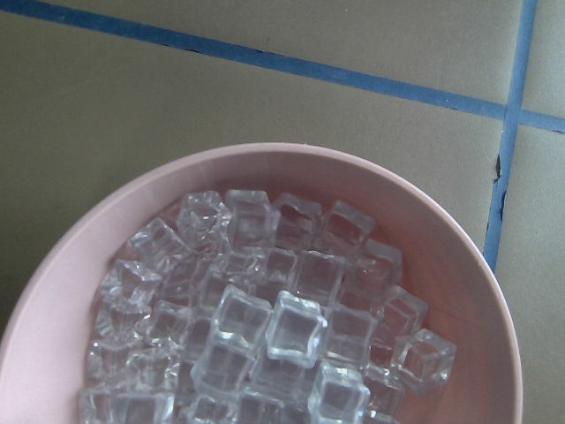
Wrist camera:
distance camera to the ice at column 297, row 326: 19 cm
